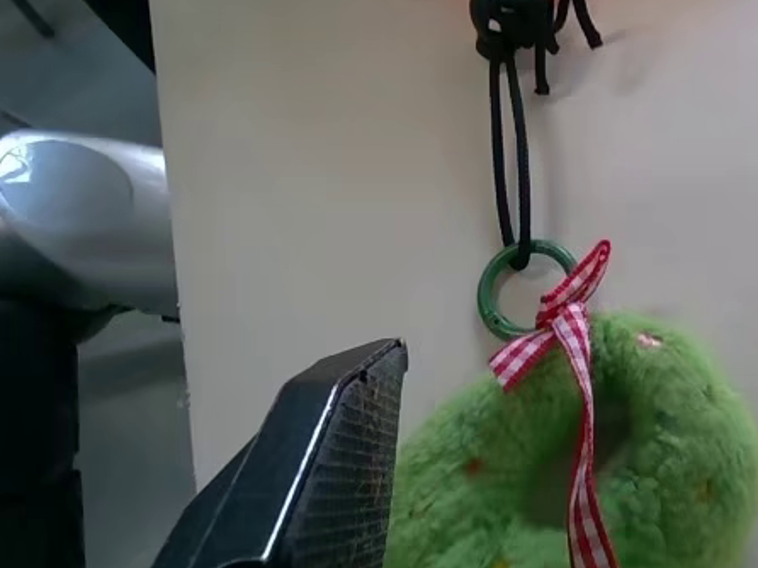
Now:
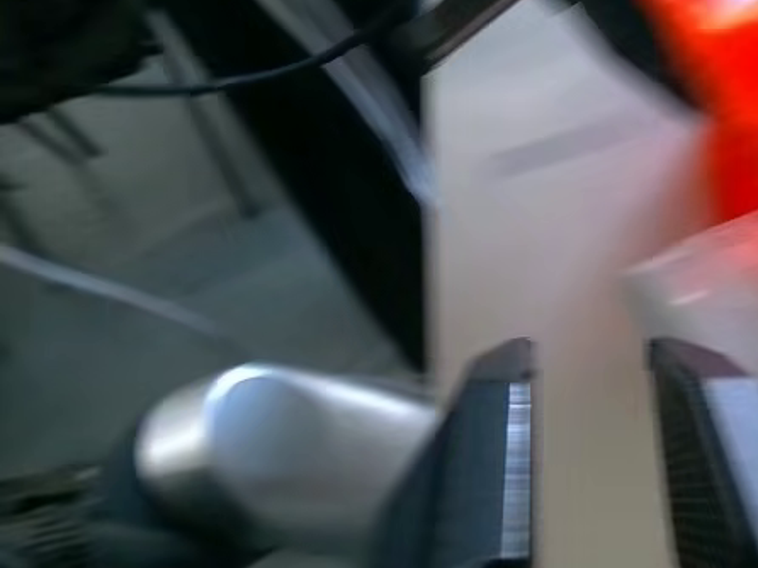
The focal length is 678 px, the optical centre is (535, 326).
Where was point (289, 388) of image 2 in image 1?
[84, 149]
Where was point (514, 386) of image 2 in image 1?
on the gripper
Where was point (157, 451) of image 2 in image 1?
out of view
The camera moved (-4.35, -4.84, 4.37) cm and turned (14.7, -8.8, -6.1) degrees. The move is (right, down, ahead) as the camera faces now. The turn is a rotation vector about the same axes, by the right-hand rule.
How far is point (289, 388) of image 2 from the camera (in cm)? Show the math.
In image 1: (84, 149)
Lens distortion: small
Corrected for the turn = (84, 149) rotated by (-14.7, 8.8, 6.1) degrees = (244, 298)
Parallax in y = 298 - 388 = -90 px
Pixels from centre = 298 - 326 = -28 px
Depth = (focal length * move down - pixels from centre * move ahead) / parallax = (678 * (-4.84) - (-28) * 4.37) / (-90) = (-3281.52 - (-122.36)) / (-90) = -3159.16 / (-90) = 35.1 cm
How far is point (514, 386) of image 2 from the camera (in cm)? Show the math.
In image 1: it moves with the camera, so can't triangulate
Estimated depth ≈ 7.9 cm
